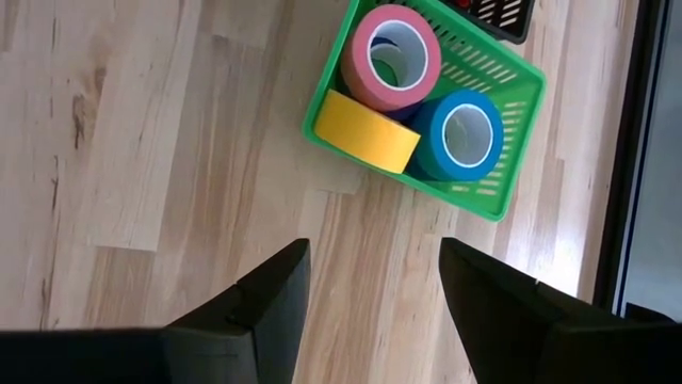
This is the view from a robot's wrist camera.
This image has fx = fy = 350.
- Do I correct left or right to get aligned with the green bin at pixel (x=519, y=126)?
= right
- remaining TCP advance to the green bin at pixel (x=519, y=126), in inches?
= 5.9
